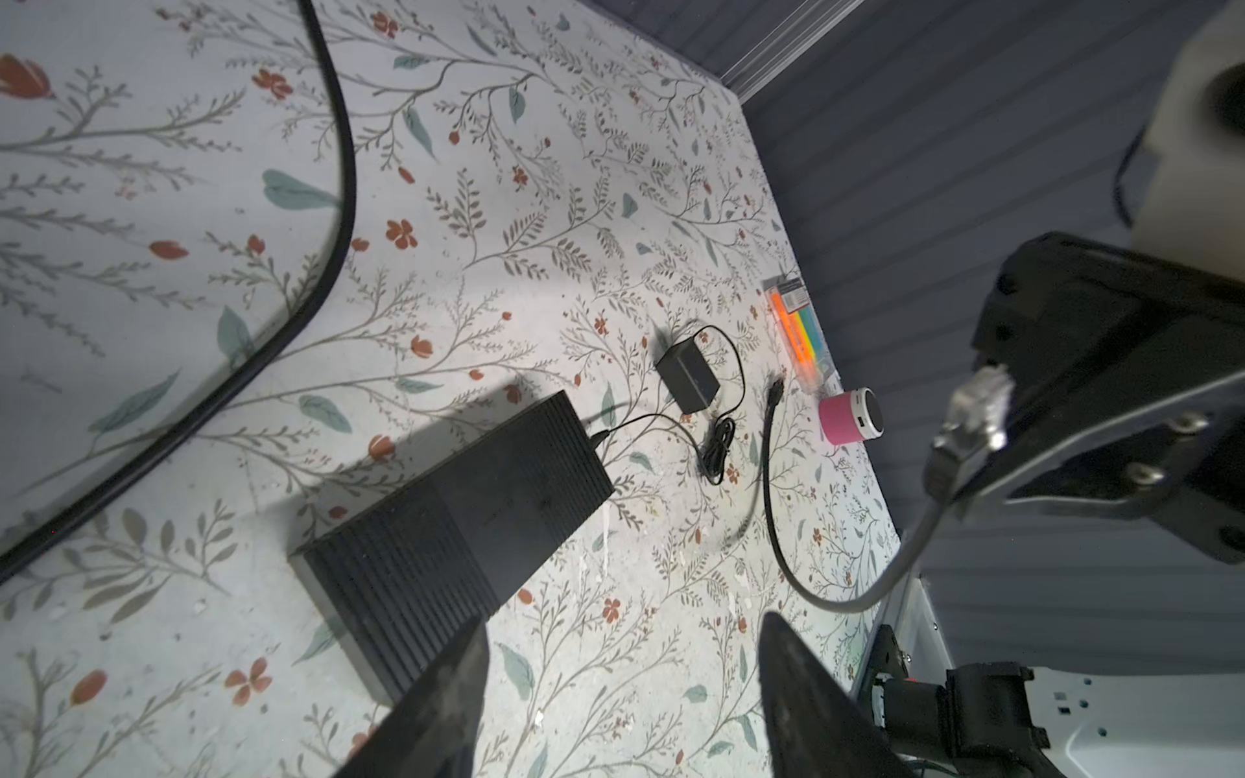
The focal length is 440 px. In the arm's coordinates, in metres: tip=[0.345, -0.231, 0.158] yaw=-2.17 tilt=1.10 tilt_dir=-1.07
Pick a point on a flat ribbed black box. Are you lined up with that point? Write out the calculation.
Flat ribbed black box: pixel (457, 512)
Going straight down, the gripper lands at: (421, 632)
Offset right in the image ≈ 0.008 m
Offset up in the image ≈ 0.044 m
Image right, in the arm's axes = (cos(yaw), sin(yaw)) = (cos(-2.17), sin(-2.17)) = (-0.564, -0.826)
Image up, in the arm's axes = (-sin(yaw), cos(yaw)) = (0.826, -0.564)
Move = offset right × image right + offset up × image up = 0.008 × (-0.564, -0.826) + 0.044 × (0.826, -0.564) = (0.032, -0.031) m
Target = tip + move = (0.345, -0.231) + (0.032, -0.031) = (0.377, -0.262) m
Length of the move = √(0.032² + (-0.031)²) = 0.045 m
Lined up (within 0.02 m)? 0.045 ≥ 0.02, so no
